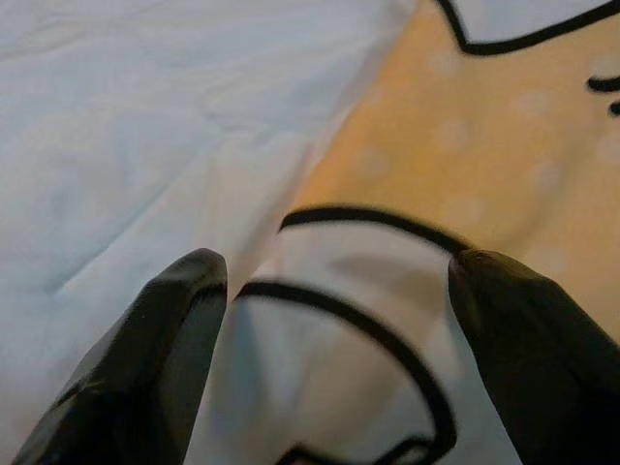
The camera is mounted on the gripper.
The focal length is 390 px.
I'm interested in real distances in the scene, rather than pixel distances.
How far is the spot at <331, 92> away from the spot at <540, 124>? 7.6 cm
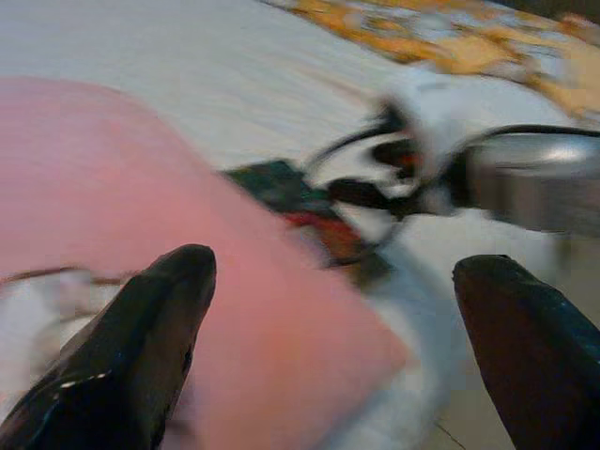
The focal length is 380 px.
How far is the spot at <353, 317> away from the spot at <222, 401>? 9.1 cm
